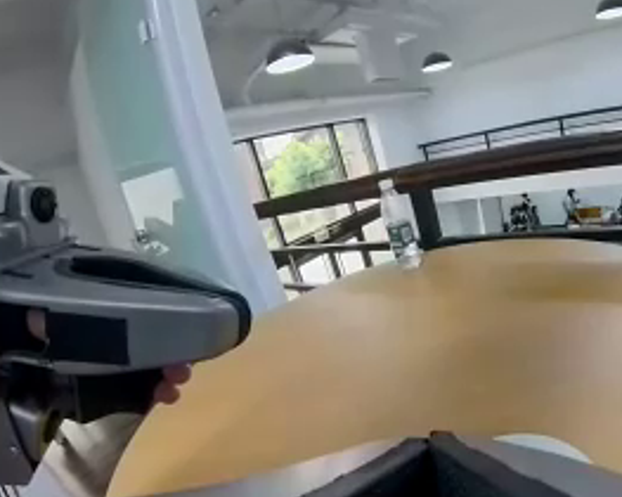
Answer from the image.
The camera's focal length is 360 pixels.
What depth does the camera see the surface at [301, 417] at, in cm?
Roughly 48 centimeters

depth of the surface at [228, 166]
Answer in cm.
Roughly 139 centimeters

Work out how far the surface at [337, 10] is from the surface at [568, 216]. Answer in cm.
Roughly 498 centimeters

